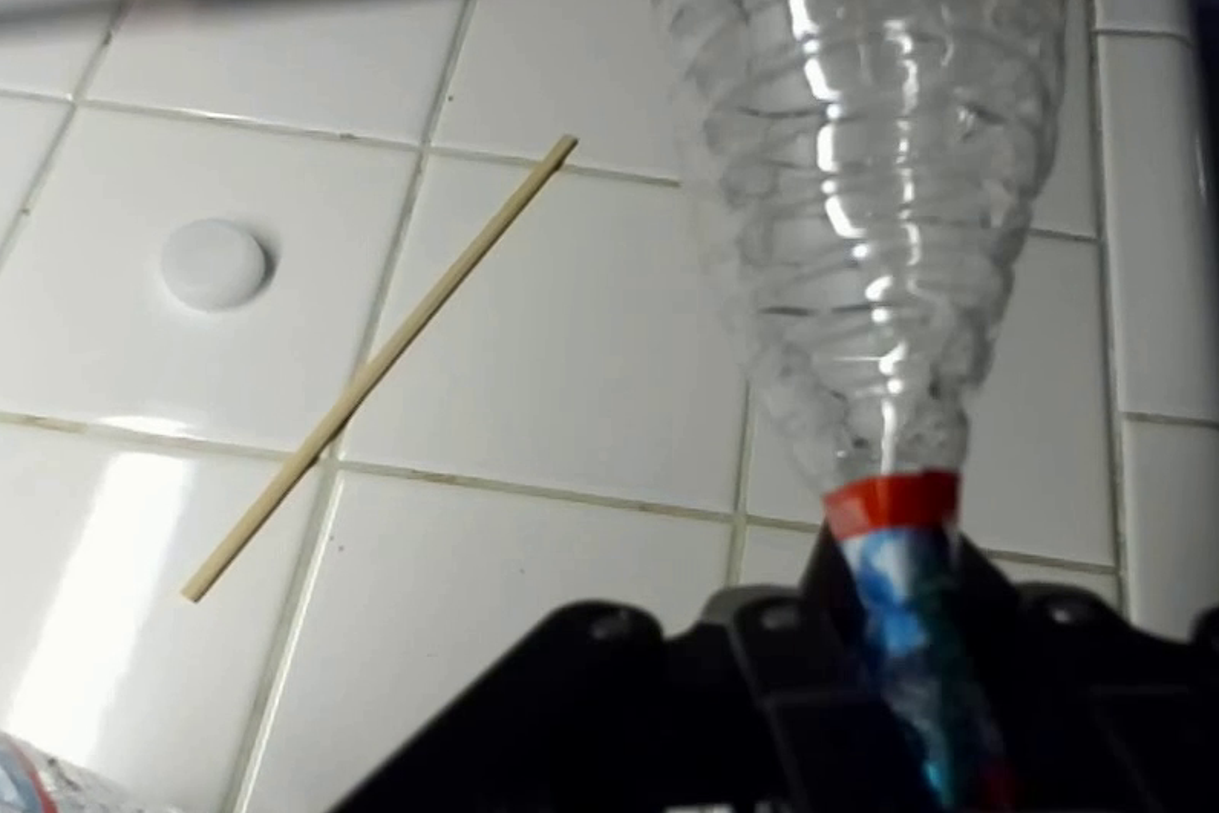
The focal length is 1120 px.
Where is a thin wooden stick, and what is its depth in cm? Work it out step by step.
Pixel: (380, 366)
Endpoints: (187, 597), (570, 135)
Span in pixels = √((570 - 187)² + (597 - 135)²) = 600 px
Real span ≈ 18.5 cm
Depth = focal length · real span / span in pixels = 1120 · 18.5 / 600 = 34.5 cm
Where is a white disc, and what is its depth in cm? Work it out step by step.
Pixel: (215, 268)
Endpoints: (161, 265), (267, 265)
Span in pixels = 267 - 161 = 106 px
Real span ≈ 3.2 cm
Depth = focal length · real span / span in pixels = 1120 · 3.2 / 106 = 33.8 cm
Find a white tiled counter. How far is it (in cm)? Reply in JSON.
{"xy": [535, 377], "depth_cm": 33.0}
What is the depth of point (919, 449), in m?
0.14
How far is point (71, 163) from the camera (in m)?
0.36
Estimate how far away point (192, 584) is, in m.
0.30
